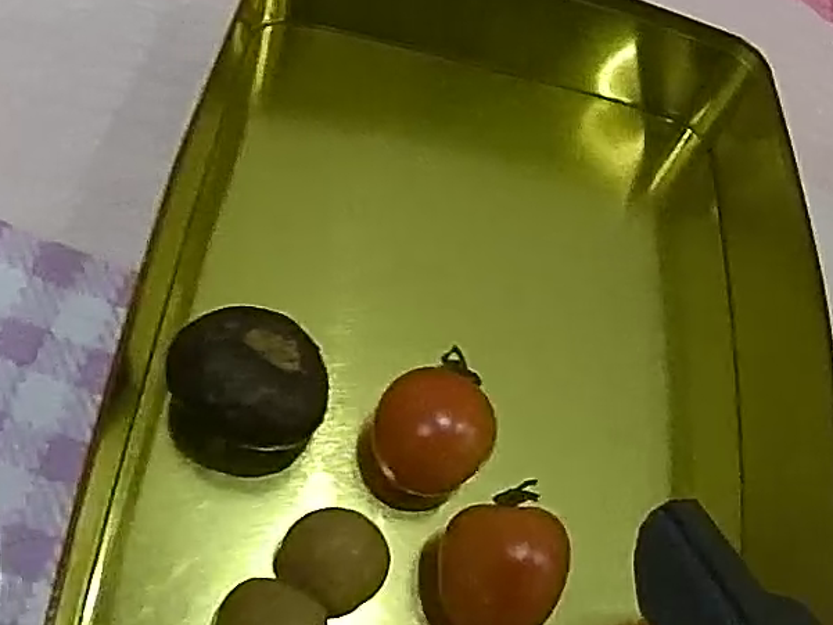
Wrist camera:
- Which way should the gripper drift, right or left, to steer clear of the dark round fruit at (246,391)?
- Right
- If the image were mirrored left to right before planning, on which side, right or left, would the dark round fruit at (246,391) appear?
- Right
